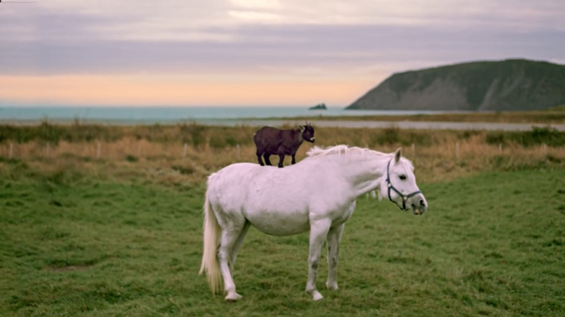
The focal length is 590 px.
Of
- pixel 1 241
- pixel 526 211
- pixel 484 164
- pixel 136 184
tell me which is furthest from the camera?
pixel 484 164

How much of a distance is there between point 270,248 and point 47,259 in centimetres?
397

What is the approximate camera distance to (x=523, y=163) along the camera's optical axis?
68.2 feet

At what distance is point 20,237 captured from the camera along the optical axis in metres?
11.9

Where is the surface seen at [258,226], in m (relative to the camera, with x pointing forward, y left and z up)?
(7.56, 0.31, -0.87)

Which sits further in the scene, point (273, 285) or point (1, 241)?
point (1, 241)

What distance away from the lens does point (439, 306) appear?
748cm

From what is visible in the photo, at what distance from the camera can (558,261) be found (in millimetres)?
10516

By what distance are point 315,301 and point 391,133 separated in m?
21.9

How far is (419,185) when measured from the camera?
18.4 metres

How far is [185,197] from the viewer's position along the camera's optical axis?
16.7 m

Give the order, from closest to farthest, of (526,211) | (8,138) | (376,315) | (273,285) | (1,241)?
(376,315)
(273,285)
(1,241)
(526,211)
(8,138)

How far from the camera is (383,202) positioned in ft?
54.4

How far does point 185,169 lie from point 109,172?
8.34 feet

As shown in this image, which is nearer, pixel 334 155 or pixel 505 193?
pixel 334 155

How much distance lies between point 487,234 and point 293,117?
45.5 metres

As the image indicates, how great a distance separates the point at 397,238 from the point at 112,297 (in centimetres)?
640

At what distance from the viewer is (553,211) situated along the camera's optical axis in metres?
14.0

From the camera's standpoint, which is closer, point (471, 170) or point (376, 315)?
point (376, 315)

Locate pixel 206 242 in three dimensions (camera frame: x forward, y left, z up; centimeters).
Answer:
(784, 100, -111)

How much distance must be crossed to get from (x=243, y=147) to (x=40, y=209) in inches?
472

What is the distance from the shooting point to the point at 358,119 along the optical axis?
58344mm

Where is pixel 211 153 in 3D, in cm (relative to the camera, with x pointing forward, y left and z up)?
(2322, 280, 18)
